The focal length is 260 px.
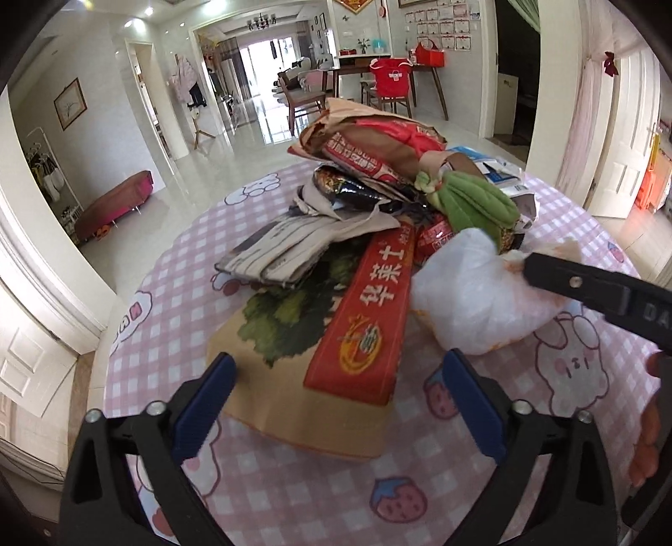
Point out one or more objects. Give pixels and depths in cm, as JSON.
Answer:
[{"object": "grey striped packet", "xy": [290, 248], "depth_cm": 16.5}, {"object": "table", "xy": [355, 71], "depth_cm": 206.6}, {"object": "red banner", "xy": [365, 319], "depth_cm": 12.0}, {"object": "pink checked cloth", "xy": [294, 496], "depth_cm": 9.5}]

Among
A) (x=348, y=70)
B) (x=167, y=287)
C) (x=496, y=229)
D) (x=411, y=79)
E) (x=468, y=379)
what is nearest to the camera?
(x=468, y=379)

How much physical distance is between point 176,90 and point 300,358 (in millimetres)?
4415

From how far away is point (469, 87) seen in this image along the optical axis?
1.884m

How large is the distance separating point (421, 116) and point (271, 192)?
10.731 feet

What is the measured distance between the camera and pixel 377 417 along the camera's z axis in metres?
0.094

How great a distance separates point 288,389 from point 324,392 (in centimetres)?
1.6

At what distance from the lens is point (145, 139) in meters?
1.931

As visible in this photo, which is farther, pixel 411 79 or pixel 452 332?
pixel 411 79

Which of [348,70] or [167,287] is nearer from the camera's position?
[167,287]

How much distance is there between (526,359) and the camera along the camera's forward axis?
0.381 feet

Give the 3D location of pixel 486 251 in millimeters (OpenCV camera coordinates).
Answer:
(77, -16, 117)

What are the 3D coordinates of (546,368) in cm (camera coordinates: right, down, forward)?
(12.1, 5.0, 10.8)

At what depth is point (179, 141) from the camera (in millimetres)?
2920

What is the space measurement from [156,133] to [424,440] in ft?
11.478

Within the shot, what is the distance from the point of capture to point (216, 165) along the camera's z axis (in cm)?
243.0

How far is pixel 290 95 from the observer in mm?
2329

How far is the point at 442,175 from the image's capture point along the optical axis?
0.510 ft
